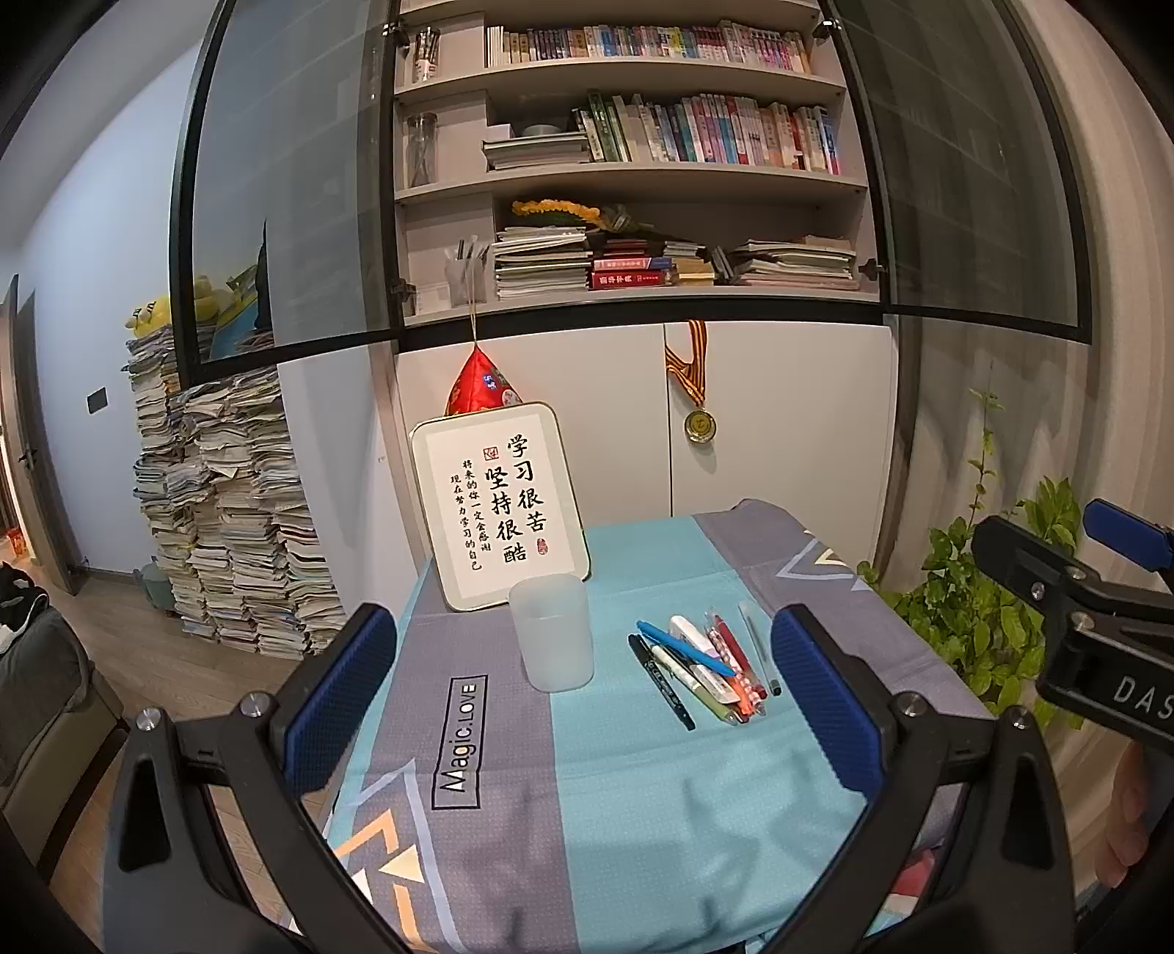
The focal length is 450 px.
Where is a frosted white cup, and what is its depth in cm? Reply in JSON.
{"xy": [560, 627], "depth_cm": 36.9}
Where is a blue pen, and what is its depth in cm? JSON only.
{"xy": [650, 630], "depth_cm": 45.7}
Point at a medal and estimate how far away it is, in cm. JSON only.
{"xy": [690, 372], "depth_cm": 80.9}
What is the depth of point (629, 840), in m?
0.241
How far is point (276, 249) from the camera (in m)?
0.647
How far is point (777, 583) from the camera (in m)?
0.525
